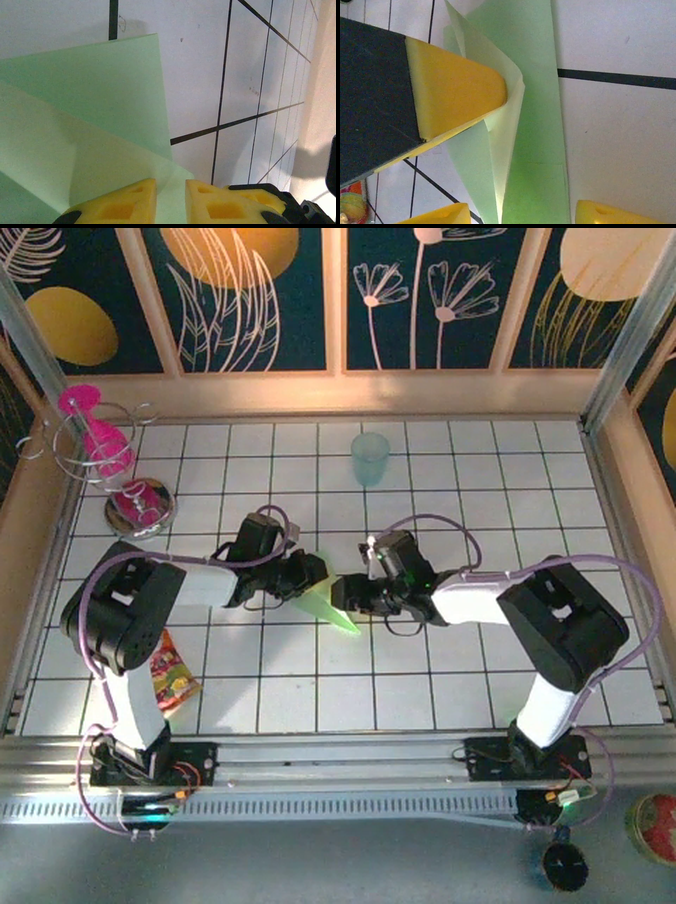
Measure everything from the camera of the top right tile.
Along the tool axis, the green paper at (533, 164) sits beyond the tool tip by 2.8 centimetres.
